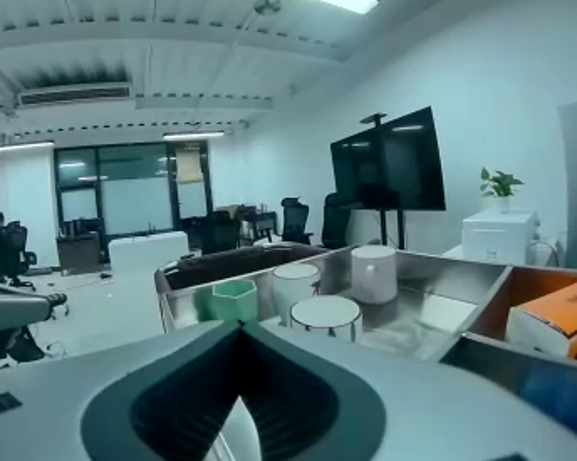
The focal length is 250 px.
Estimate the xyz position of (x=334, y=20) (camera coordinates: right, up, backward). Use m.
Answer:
(0.544, 2.060, -2.049)

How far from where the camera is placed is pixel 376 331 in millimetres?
388

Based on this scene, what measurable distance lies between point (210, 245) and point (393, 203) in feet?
6.63

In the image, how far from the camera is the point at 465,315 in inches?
14.71

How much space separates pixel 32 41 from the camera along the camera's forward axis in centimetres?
106.8

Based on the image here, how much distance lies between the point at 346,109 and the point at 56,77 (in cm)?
357.0

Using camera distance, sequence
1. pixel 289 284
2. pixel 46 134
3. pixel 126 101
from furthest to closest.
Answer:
pixel 46 134, pixel 126 101, pixel 289 284

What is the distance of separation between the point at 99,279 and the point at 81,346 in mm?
2341

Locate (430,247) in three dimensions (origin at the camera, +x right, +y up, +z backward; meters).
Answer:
(1.300, -0.174, -2.255)

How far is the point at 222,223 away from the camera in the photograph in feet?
9.63

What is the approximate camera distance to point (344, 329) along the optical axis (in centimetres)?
25.0

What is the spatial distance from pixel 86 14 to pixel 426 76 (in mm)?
2993

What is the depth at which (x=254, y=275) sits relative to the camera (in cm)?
45.4

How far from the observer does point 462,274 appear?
414 mm

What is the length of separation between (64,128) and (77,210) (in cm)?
144.4

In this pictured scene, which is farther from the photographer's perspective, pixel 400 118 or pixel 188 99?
pixel 188 99

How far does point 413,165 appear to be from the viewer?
1.74m

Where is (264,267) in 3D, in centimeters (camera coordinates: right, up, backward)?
(-7.5, -11.7, -80.0)

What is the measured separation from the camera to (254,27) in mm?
2007

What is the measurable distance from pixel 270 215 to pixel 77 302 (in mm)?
3314

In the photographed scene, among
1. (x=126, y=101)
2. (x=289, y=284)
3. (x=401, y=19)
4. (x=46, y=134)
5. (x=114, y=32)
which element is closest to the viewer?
(x=289, y=284)

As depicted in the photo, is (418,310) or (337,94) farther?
(337,94)

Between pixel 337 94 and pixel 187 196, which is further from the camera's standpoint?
pixel 187 196
